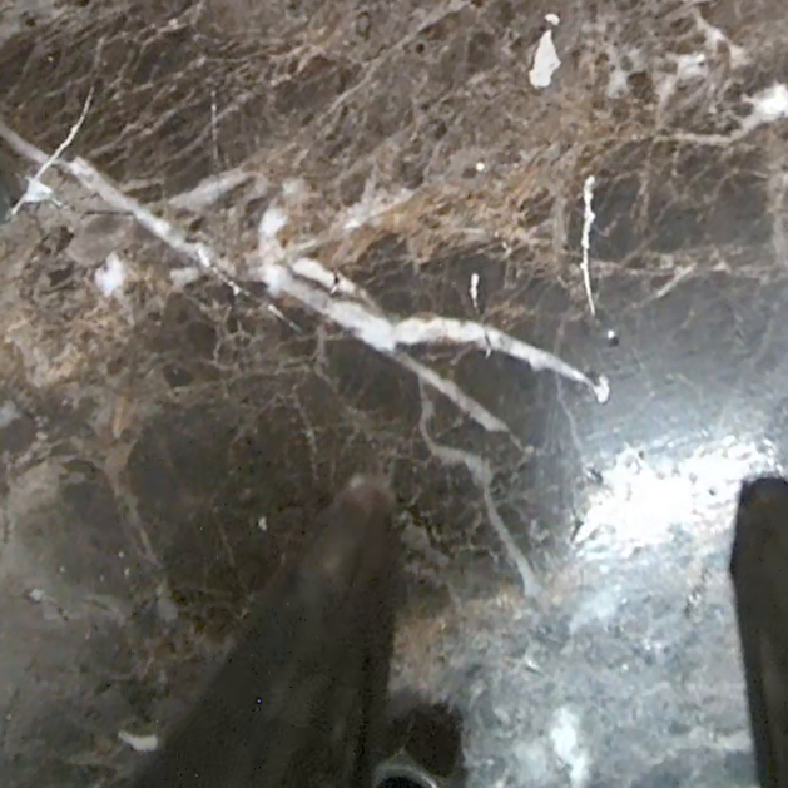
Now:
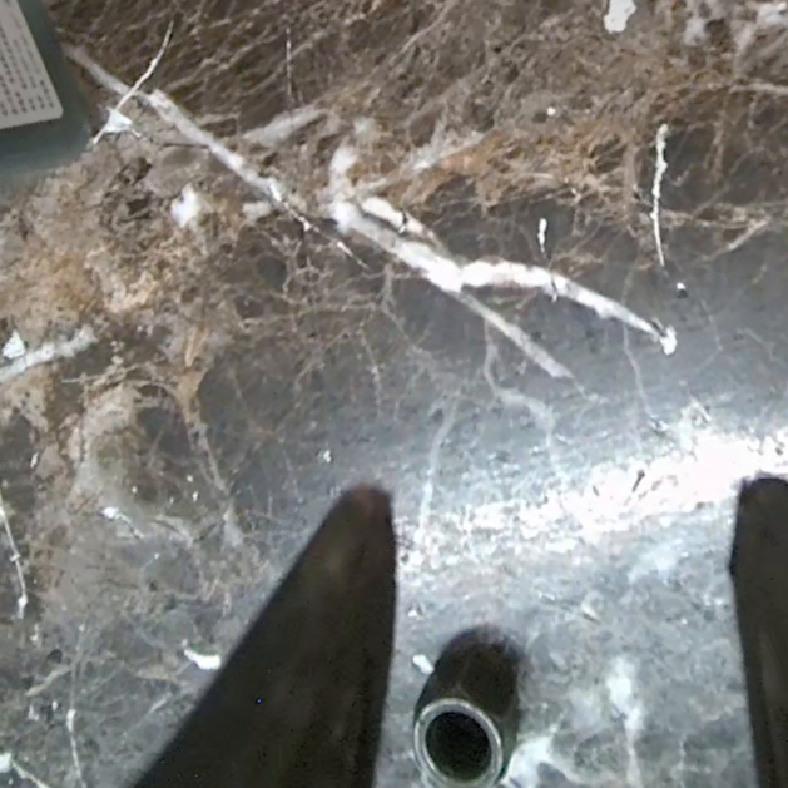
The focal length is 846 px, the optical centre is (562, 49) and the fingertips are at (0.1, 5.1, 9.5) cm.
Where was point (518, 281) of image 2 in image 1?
[451, 336]
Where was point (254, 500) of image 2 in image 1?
[189, 572]
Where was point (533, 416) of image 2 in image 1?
[469, 471]
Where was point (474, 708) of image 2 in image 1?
[418, 771]
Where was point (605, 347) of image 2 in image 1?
[540, 398]
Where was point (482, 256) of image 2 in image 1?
[416, 313]
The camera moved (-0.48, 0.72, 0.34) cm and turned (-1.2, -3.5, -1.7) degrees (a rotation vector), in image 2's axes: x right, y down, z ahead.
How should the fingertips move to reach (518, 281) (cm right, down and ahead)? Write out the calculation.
In image 1: (451, 336)
Lens distortion: small, but non-square pixels can throw off triangulation
Depth by eye ≈ 18.6 cm
Right of the camera ≈ -1.0 cm
Down from the camera ≈ 4.7 cm
From the fingertips = (right, down, depth) - fingertips = (-1.0, 4.7, 18.6) - (0.1, 5.1, 9.5) = (-1.1, -0.4, 9.1) cm
Is that point where the fingertips would close? no
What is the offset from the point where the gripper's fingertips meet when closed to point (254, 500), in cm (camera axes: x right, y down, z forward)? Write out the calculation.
In image 1: (189, 572)
Lens distortion: small, but non-square pixels can throw off triangulation
Depth by eye ≈ 20.2 cm
Right of the camera ≈ -7.4 cm
Down from the camera ≈ 10.1 cm
From the fingertips = (right, down, depth) - fingertips = (-7.4, 10.1, 20.2) - (0.1, 5.1, 9.5) = (-7.5, 5.0, 10.7) cm
Is that point where the fingertips would close? no
